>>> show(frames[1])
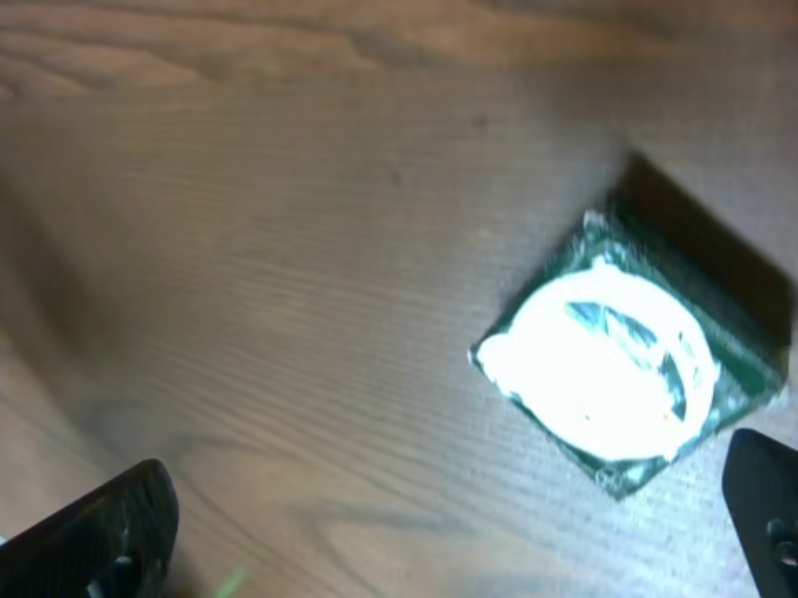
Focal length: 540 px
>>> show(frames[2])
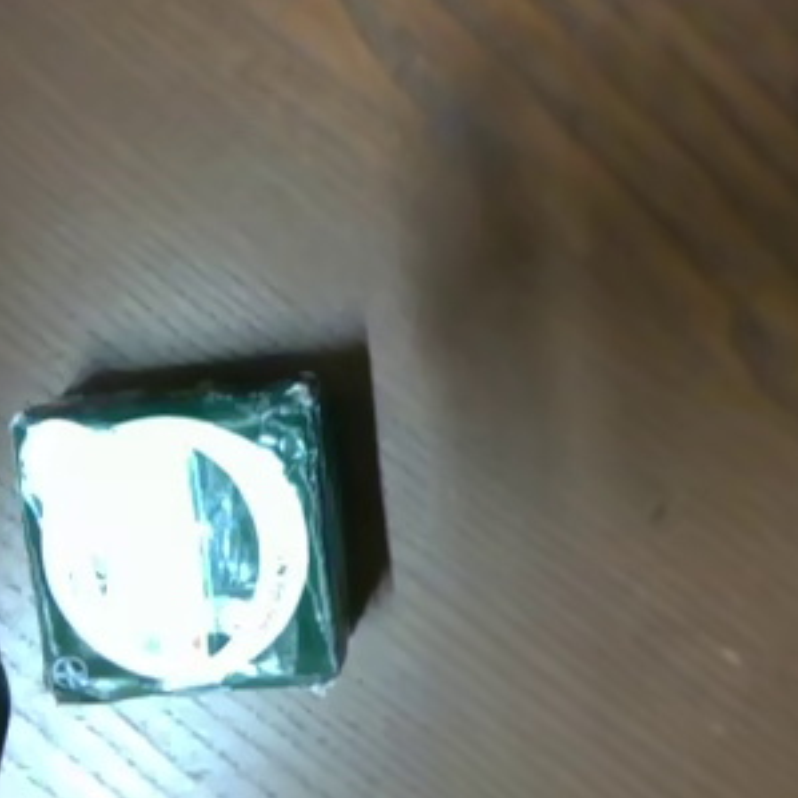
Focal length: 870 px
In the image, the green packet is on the left.
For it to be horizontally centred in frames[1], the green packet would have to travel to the left.
